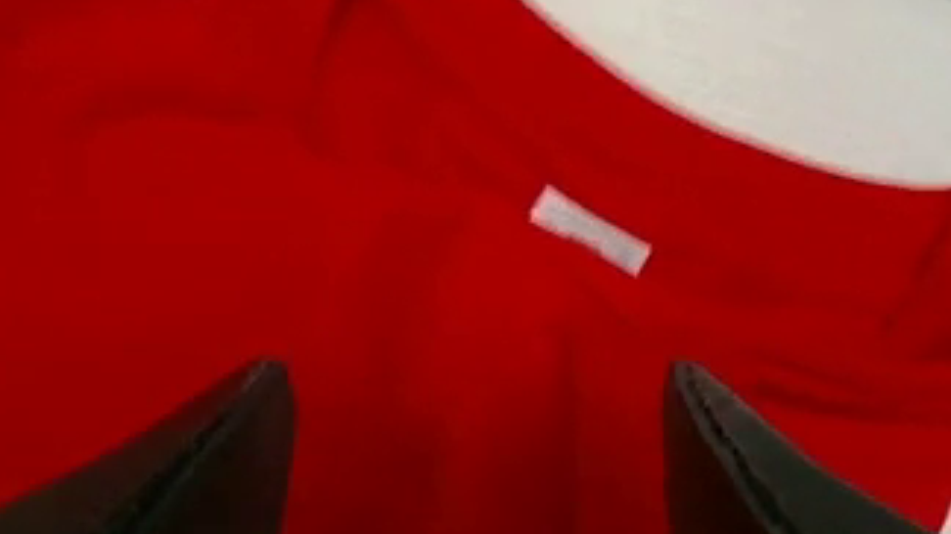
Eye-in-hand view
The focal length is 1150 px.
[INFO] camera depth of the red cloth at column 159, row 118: 21.9 cm.
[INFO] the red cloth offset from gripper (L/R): Left 6.3 cm.
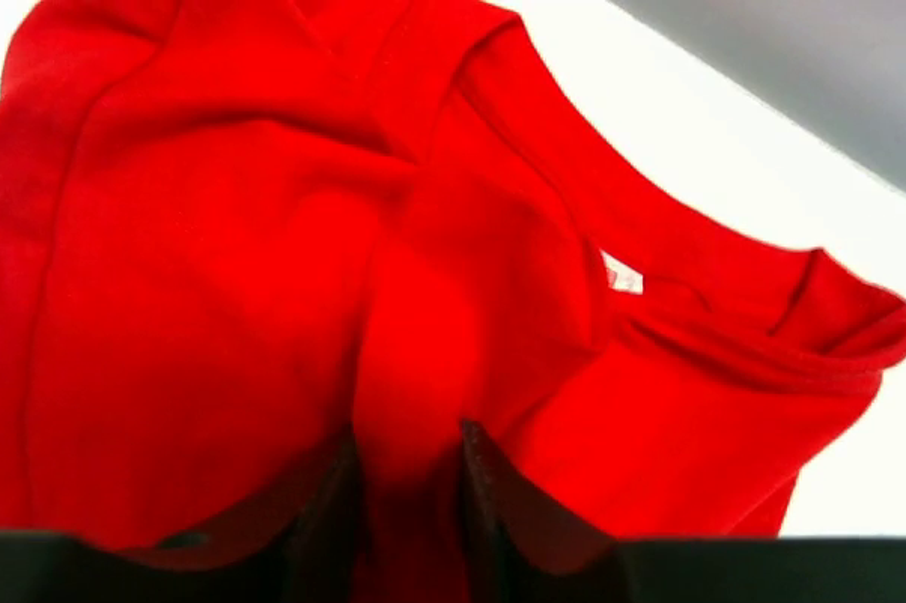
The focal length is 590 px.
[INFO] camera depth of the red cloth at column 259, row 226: 14.3 cm.
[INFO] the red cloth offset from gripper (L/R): Left 3.7 cm.
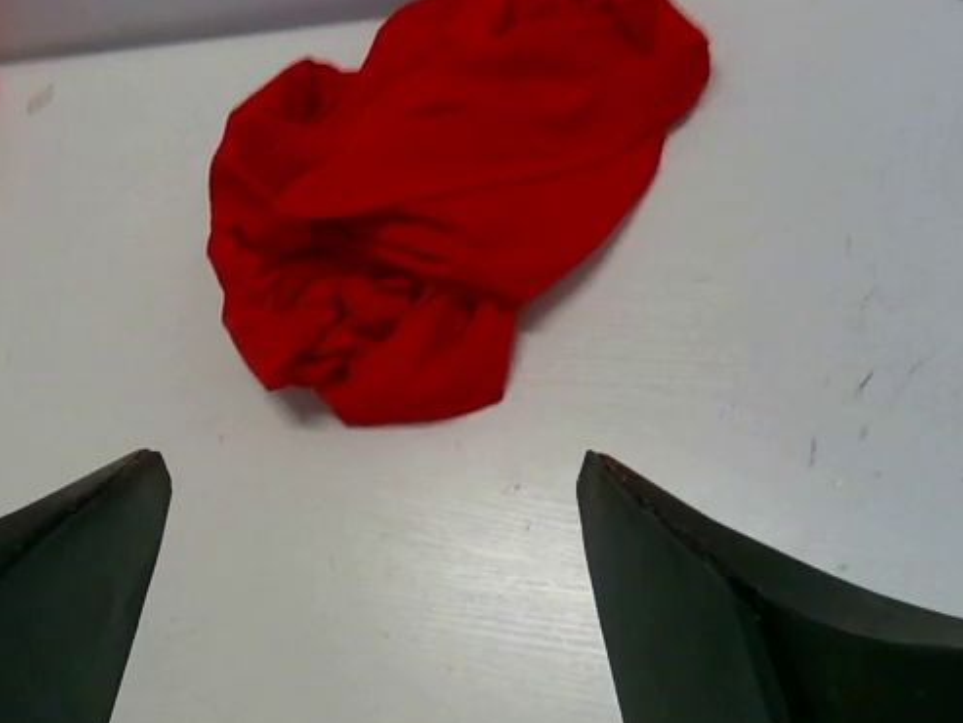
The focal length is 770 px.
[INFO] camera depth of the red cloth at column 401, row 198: 41.5 cm.
